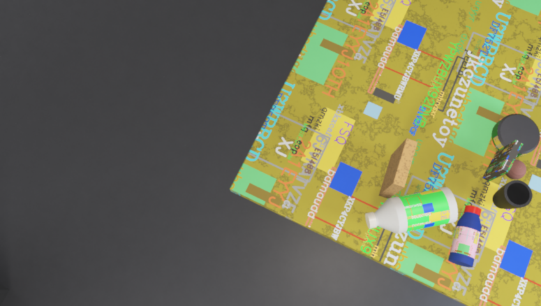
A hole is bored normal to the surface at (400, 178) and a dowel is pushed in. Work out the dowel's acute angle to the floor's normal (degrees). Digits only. 0
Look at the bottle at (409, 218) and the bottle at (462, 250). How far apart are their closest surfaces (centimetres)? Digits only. 1.0
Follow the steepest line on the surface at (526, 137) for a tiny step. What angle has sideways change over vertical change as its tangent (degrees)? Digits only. 90
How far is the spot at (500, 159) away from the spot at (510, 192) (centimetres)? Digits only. 7.5
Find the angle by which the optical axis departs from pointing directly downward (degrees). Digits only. 15
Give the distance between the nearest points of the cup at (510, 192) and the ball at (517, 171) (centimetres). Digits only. 2.2
